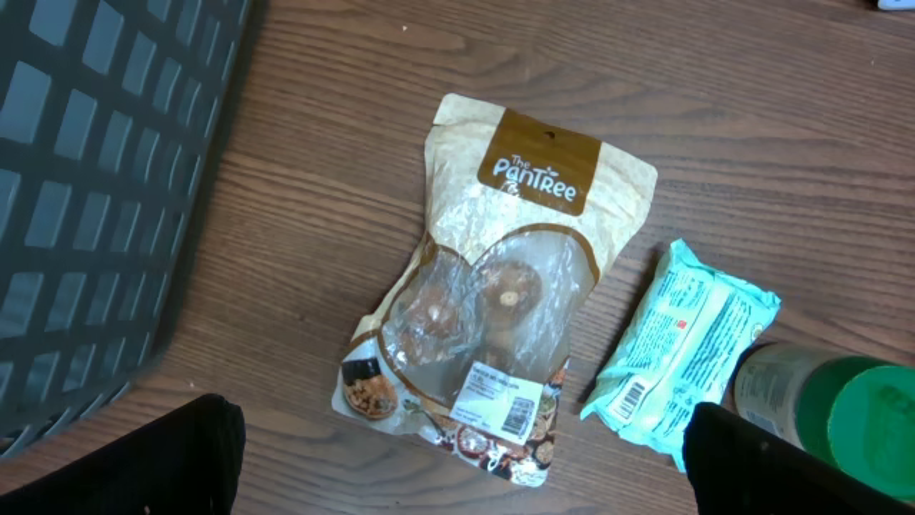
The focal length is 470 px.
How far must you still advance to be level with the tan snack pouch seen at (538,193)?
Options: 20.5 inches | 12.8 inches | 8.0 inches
8.0 inches
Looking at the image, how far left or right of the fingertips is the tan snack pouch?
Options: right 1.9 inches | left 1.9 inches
right 1.9 inches
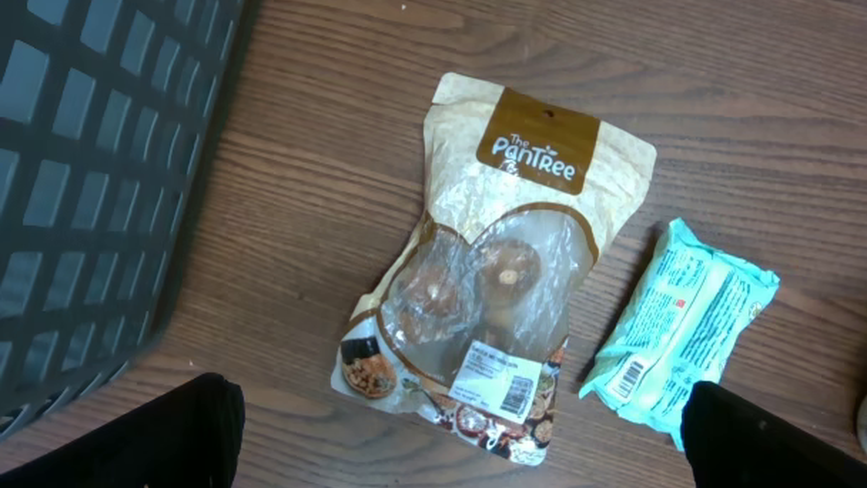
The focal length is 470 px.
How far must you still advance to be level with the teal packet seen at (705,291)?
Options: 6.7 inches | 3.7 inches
6.7 inches
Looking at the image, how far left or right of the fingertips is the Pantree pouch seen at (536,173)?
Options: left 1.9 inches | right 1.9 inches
right 1.9 inches
